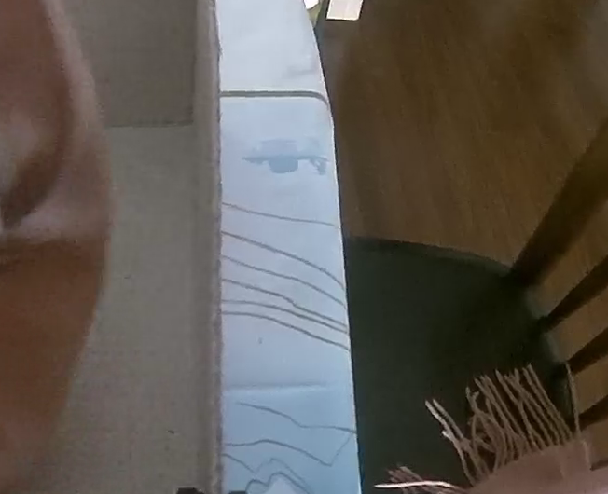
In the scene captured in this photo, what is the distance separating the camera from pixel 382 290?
646 mm

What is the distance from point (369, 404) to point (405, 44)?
1088 mm

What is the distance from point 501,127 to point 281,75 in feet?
3.707

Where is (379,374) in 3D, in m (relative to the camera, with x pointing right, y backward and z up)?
(0.066, -0.598, -0.109)

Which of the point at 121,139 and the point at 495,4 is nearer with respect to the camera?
the point at 121,139

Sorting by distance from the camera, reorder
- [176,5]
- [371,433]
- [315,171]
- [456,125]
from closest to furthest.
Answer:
[176,5] < [315,171] < [371,433] < [456,125]

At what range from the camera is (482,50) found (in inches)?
59.53

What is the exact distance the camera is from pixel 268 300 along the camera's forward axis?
271mm

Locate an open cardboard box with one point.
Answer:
[203, 229]

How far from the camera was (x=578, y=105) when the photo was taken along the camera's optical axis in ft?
4.812

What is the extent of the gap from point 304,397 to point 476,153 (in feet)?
3.796

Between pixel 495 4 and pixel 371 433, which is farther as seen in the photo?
pixel 495 4

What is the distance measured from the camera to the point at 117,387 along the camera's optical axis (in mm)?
235

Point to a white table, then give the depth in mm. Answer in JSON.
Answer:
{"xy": [278, 15], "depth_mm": 370}

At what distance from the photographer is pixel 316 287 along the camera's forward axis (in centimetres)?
27.8

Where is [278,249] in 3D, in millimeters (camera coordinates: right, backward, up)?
(-10, -285, -1)

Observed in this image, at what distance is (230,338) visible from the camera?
0.259m

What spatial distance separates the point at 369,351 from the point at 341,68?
36.63 inches

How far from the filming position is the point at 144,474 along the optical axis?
8.62 inches
